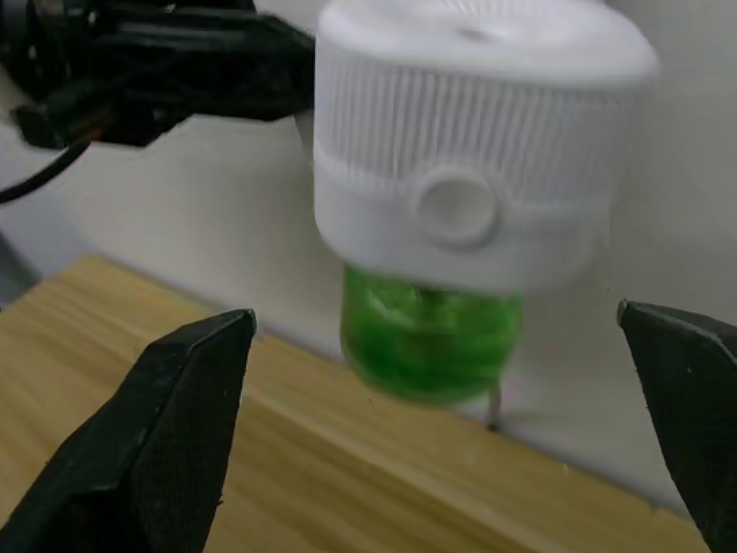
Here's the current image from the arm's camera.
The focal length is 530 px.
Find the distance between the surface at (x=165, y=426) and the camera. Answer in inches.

Close to 2.6 inches.

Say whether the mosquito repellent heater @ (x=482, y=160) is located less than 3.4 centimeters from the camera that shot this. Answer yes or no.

No.

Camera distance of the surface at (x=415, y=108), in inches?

Roughly 3.1 inches from the viewpoint.

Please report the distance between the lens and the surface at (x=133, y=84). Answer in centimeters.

It's roughly 14.4 centimeters from the lens.

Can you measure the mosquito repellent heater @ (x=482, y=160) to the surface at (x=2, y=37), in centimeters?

Looks like 13.5 centimeters.

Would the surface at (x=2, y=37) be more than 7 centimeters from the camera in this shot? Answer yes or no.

Yes.

